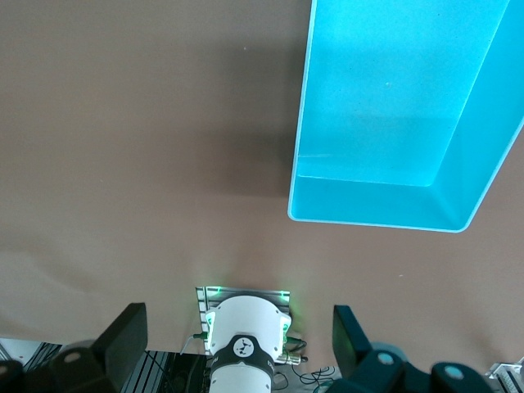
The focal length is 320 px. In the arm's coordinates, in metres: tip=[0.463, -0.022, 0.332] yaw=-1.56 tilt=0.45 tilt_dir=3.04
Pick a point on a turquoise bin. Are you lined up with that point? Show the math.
Turquoise bin: pixel (412, 102)
Where the gripper would land: (266, 113)
Offset right in the image ≈ 0.198 m
Offset up in the image ≈ 0.018 m
Image right, in the arm's axes = (cos(yaw), sin(yaw)) = (cos(-1.56), sin(-1.56)) = (0.011, -1.000)
Image up, in the arm's axes = (-sin(yaw), cos(yaw)) = (1.000, 0.011)
Move = offset right × image right + offset up × image up = 0.198 × (0.011, -1.000) + 0.018 × (1.000, 0.011) = (0.020, -0.198) m
Goal = tip + move = (0.463, -0.022) + (0.020, -0.198) = (0.483, -0.220) m
Distance to move = √(0.020² + (-0.198)²) = 0.199 m
Lined up (within 0.02 m)? 0.199 ≥ 0.02, so no
